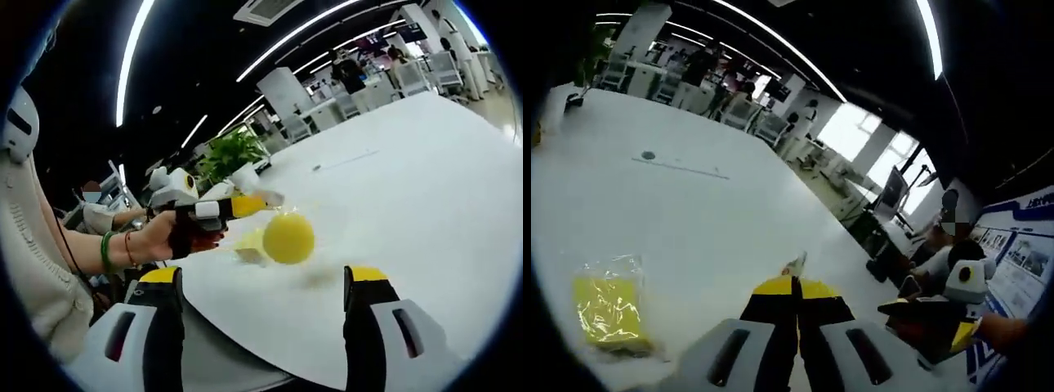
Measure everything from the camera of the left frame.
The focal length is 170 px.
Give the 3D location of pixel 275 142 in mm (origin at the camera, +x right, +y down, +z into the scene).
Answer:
(422, -1620, 5321)

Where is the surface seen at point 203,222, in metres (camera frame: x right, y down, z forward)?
(-0.084, 0.041, 0.233)

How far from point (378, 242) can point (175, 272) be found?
28.0cm

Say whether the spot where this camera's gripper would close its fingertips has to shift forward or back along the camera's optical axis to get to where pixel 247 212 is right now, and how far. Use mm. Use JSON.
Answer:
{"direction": "forward", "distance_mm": 110}

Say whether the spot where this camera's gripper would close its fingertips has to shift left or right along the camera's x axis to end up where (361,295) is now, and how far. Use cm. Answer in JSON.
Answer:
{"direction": "right", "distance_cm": 4.1}

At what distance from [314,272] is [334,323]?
10.6 centimetres

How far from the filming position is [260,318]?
0.241 m

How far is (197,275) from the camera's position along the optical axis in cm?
49.4

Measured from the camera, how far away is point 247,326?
0.776ft

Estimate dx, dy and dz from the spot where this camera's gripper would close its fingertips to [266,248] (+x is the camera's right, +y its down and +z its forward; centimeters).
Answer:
(-0.5, 2.3, 10.8)

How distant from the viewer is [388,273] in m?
0.171

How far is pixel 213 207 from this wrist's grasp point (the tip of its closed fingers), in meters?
0.131

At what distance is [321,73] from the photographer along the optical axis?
486.9 centimetres

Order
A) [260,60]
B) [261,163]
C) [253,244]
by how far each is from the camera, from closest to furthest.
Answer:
[253,244]
[261,163]
[260,60]

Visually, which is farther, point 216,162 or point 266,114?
point 266,114

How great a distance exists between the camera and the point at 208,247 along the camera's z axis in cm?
26.8

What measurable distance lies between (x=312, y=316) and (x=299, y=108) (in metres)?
5.802

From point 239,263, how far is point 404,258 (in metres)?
0.382

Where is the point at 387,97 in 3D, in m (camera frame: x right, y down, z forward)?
(2.123, -1.627, 2.011)

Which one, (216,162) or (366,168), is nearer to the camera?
(366,168)

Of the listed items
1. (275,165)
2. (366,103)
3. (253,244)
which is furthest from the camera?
(366,103)

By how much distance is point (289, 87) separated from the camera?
491.7cm

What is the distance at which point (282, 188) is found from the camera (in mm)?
689

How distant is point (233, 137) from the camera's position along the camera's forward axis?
2.902 ft

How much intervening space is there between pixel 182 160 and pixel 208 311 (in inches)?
233.40

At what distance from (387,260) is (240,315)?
273 millimetres

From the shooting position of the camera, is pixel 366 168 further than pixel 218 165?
No
